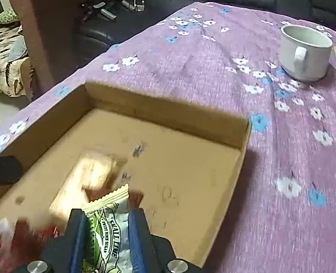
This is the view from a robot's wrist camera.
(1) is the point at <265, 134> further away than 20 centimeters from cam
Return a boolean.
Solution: true
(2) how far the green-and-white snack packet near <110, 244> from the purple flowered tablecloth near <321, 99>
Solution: approximately 33.3 centimeters
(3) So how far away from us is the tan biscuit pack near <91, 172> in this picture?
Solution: approximately 23.0 centimeters
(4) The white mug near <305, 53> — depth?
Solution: approximately 30.8 centimeters
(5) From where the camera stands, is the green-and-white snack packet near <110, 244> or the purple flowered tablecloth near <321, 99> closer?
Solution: the green-and-white snack packet
